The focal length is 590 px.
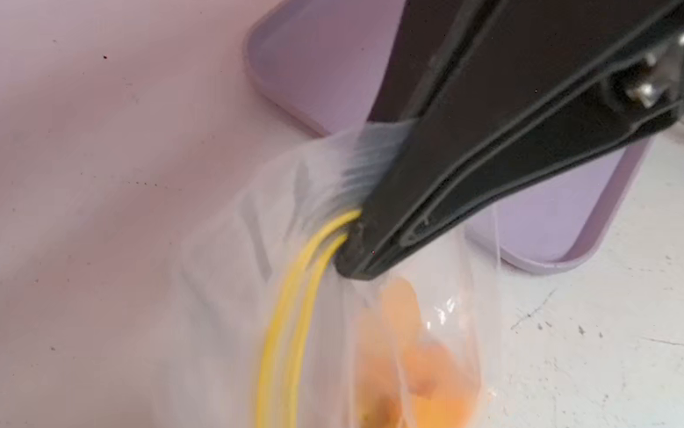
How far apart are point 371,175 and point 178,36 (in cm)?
27.0

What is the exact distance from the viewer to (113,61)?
33.7cm

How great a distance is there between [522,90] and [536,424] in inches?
7.56

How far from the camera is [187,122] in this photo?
1.049 feet

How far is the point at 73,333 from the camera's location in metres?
0.25

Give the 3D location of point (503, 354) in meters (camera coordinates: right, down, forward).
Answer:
(0.074, 0.060, 0.268)

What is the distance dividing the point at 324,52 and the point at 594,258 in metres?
0.19

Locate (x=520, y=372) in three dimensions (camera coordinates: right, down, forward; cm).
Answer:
(8.1, 6.7, 26.5)

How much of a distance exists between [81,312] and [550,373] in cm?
21.0

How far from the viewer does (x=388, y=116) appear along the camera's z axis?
12.1 centimetres

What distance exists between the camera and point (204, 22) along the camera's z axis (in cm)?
36.3

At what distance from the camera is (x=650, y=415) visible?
261 millimetres

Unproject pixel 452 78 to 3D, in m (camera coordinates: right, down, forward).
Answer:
(0.021, -0.023, 0.110)

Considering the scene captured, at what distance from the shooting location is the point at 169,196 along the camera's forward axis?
293mm

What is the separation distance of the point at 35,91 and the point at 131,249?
0.361ft

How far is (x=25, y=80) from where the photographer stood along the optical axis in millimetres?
323

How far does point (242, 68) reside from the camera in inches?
13.64

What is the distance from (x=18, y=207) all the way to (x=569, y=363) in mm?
266
